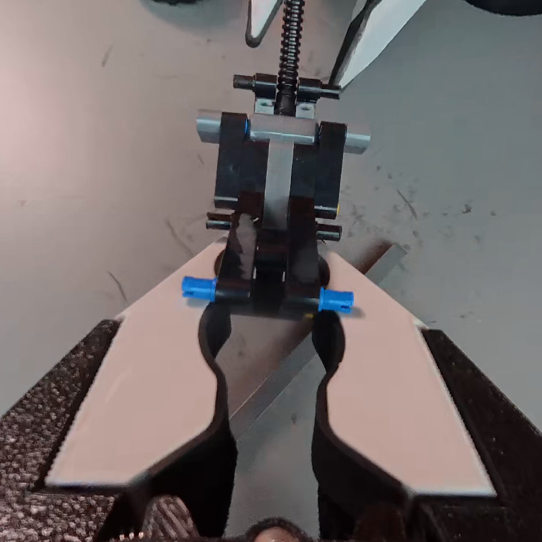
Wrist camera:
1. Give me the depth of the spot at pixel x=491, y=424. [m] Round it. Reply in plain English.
Measured from the camera, the spot at pixel x=491, y=424 is 0.07 metres away.
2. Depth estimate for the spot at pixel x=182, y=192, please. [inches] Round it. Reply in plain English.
Seen from the camera, the spot at pixel x=182, y=192 lies at a depth of 8 inches.
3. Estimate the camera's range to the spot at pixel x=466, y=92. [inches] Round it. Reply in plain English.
The range from the camera to the spot at pixel x=466, y=92 is 10 inches.
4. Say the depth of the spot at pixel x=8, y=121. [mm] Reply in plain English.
In this image, the depth of the spot at pixel x=8, y=121 is roughly 194 millimetres.
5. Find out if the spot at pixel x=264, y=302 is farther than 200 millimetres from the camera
No.
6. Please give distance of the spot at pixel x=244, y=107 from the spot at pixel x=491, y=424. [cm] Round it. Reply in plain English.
Between the spot at pixel x=244, y=107 and the spot at pixel x=491, y=424, the distance is 19 centimetres.
